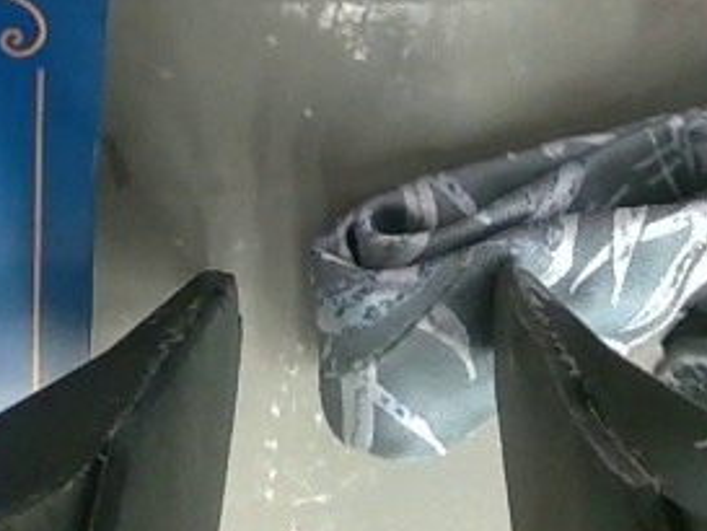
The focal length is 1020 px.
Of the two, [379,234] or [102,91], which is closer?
[102,91]

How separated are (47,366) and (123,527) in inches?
2.38

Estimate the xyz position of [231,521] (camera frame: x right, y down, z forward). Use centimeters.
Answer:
(-2.2, 4.6, 18.8)

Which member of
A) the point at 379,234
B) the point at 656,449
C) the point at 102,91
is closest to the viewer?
the point at 656,449

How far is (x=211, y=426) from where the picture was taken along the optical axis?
0.125 meters

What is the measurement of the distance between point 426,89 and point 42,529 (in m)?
0.099

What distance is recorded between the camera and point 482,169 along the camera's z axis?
0.506 feet

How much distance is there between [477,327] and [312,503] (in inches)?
2.49

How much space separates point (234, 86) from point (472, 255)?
41 mm

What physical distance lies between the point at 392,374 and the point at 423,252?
0.059 ft

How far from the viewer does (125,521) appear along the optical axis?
84 millimetres

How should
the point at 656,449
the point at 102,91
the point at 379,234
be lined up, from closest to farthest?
the point at 656,449
the point at 102,91
the point at 379,234

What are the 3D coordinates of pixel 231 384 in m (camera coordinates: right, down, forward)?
(-0.017, 0.016, 0.142)

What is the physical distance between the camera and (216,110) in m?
0.137

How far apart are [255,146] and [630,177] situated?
0.194 feet

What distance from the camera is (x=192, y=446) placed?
113 millimetres

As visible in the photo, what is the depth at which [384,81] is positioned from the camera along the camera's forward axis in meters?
0.145

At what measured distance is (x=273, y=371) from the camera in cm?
17.0

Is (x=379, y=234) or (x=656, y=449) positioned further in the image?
(x=379, y=234)

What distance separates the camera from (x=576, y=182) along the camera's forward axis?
154 millimetres

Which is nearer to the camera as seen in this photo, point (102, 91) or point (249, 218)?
point (102, 91)

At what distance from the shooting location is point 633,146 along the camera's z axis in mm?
159

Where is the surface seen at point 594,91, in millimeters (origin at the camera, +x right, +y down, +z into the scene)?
(39, -28, 162)
